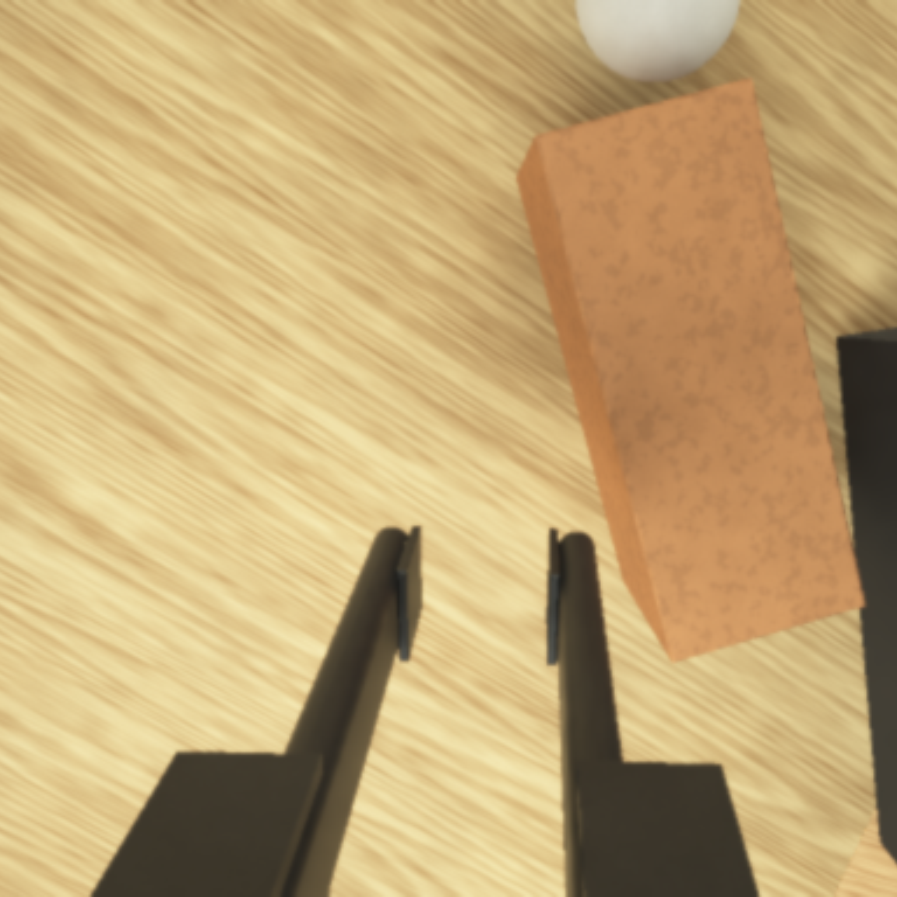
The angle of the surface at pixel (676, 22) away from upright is 55 degrees.
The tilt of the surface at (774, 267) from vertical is 90 degrees.
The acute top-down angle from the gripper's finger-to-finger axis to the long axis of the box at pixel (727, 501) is 73 degrees.
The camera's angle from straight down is 9 degrees.
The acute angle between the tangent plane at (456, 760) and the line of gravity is 90 degrees.
